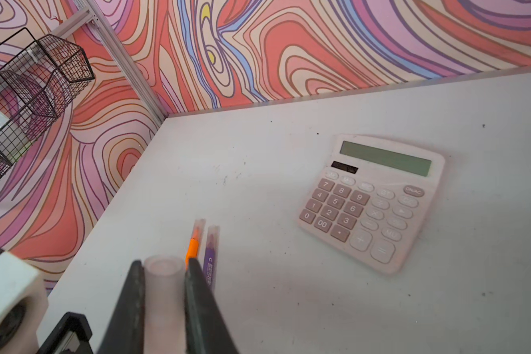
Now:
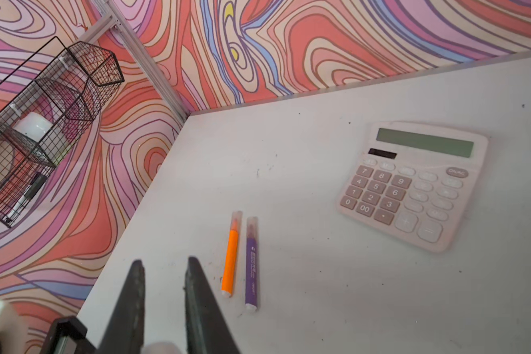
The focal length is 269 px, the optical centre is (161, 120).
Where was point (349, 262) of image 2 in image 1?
[302, 279]
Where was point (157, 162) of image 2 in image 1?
[131, 163]
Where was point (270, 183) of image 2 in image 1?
[236, 191]
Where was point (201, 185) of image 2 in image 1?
[169, 189]
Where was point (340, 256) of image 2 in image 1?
[294, 272]
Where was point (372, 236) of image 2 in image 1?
[327, 253]
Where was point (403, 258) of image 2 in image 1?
[355, 277]
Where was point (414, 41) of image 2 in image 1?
[384, 54]
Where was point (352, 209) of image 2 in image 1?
[310, 223]
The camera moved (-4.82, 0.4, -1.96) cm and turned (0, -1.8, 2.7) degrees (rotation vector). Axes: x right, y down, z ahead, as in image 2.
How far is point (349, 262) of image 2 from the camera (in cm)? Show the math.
Match in image 1: (302, 279)
Lens distortion: small, but non-square pixels can throw off triangulation
Depth: about 34.5 cm
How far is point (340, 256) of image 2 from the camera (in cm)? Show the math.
Match in image 1: (294, 272)
Lens distortion: small, but non-square pixels can throw off triangulation
Depth: about 35.5 cm
